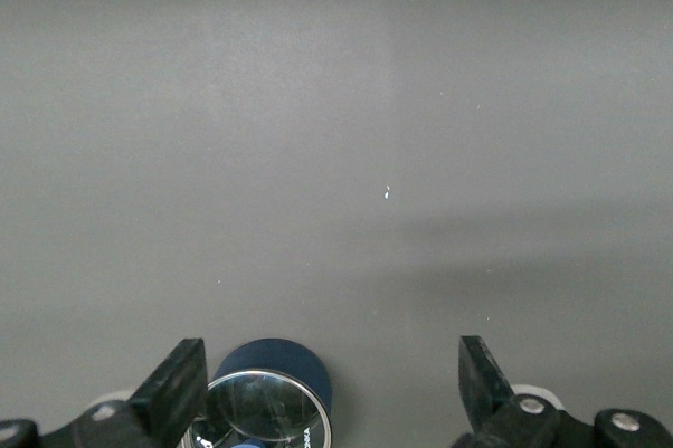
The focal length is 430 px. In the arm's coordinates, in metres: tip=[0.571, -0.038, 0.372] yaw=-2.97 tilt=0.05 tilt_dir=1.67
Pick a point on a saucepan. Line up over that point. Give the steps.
Saucepan: pixel (273, 397)
Going straight down, the gripper lands at: (354, 209)
Offset right in the picture ≈ -0.098 m
Offset up in the picture ≈ -0.207 m
Picture right, in the arm's axes = (cos(yaw), sin(yaw)) = (cos(-2.97), sin(-2.97)) = (-0.985, -0.171)
Picture up, in the arm's axes = (-sin(yaw), cos(yaw)) = (0.171, -0.985)
Move = offset right × picture right + offset up × picture up = -0.098 × (-0.985, -0.171) + (-0.207) × (0.171, -0.985) = (0.061, 0.221) m
New position = tip + move = (0.571, -0.038) + (0.061, 0.221) = (0.632, 0.183) m
Length of the move = √(0.061² + 0.221²) = 0.229 m
Lined up to begin with (within 0.02 m)? 0.229 ≥ 0.02, so no
